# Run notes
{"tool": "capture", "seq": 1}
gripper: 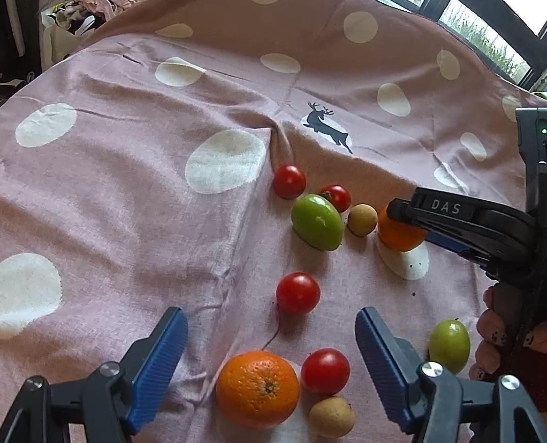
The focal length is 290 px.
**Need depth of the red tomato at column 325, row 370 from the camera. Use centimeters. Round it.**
About 14 centimeters from the camera.

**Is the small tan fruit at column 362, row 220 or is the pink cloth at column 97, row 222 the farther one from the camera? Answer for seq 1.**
My answer is the small tan fruit.

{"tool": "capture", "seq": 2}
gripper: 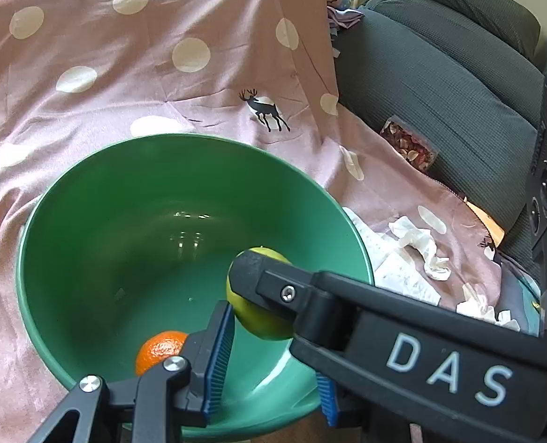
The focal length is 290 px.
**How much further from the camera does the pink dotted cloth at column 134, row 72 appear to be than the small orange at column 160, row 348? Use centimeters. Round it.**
My estimate is 25 centimeters.

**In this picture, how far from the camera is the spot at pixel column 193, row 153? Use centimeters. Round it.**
Close to 21 centimeters.

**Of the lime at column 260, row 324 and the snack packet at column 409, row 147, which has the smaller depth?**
That would be the lime.

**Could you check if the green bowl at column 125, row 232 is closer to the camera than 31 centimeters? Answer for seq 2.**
Yes.

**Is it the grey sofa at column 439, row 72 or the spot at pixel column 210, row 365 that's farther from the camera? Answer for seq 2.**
The grey sofa at column 439, row 72 is the farther one.

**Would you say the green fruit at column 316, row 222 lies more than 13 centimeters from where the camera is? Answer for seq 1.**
Yes.

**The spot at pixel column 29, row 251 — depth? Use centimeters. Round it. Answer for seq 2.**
The camera is 10 centimeters from the spot at pixel column 29, row 251.

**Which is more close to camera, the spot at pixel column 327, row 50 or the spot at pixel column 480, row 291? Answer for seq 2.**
the spot at pixel column 480, row 291

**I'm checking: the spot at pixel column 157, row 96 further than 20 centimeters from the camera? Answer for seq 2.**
Yes.

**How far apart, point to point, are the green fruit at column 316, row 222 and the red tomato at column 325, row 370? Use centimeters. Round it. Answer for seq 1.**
Approximately 10 centimeters.

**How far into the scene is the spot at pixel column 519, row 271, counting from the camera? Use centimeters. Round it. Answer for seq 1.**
The camera is 11 centimeters from the spot at pixel column 519, row 271.

